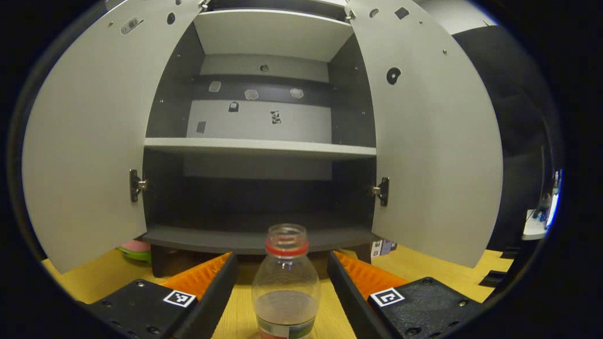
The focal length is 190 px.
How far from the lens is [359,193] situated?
0.440 metres

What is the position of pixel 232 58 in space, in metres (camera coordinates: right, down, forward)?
(-0.248, -0.473, 0.535)

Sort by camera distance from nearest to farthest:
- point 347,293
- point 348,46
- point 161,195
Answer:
point 347,293
point 161,195
point 348,46

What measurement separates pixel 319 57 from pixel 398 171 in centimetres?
56.4

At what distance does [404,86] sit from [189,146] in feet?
1.358

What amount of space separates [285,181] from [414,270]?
20.04 inches

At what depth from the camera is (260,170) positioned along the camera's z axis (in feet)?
1.805

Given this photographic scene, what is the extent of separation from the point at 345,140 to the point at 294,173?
0.195 meters

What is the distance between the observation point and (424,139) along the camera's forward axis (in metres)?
0.244

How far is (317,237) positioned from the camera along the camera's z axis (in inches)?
13.67

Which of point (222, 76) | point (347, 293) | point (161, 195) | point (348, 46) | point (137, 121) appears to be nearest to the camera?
point (347, 293)

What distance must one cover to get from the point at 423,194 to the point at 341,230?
0.207 m

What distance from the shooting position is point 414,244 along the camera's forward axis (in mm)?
249

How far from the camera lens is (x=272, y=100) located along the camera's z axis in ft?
1.896

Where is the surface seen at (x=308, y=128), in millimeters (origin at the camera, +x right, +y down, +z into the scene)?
(26, -158, 609)

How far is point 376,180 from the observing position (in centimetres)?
37.5

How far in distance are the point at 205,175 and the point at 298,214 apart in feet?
1.028

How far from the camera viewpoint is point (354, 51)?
411 mm

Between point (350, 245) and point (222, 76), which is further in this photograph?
point (222, 76)

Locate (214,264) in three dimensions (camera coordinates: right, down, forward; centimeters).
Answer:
(-6.2, 8.1, 10.7)

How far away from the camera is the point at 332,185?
59.5cm

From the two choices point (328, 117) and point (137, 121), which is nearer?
point (137, 121)

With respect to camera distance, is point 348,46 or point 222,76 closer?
point 348,46
